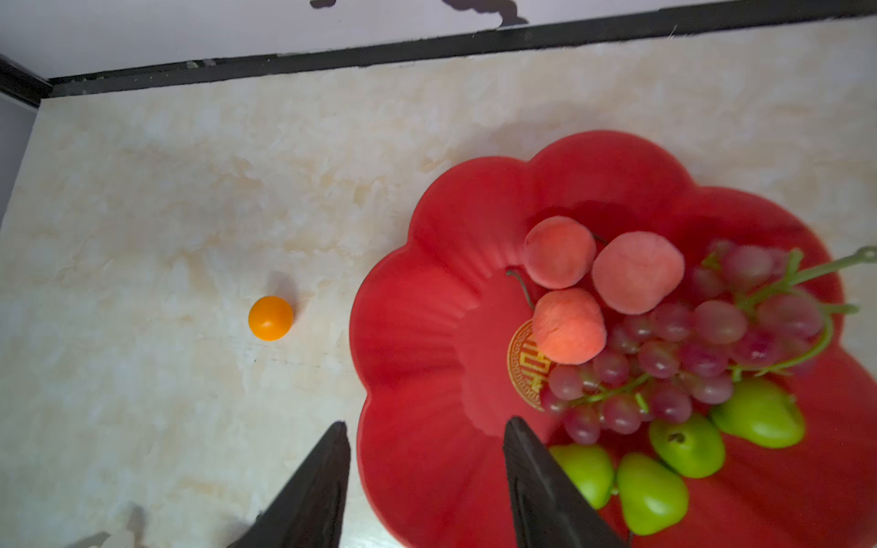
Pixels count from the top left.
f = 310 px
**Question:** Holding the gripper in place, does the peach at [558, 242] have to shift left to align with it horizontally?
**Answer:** yes

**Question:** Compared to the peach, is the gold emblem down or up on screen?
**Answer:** down

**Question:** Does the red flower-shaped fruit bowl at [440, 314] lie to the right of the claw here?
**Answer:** yes

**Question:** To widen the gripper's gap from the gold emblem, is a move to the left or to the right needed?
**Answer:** left

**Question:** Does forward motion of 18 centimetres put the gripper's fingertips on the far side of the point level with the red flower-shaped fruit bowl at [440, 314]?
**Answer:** yes

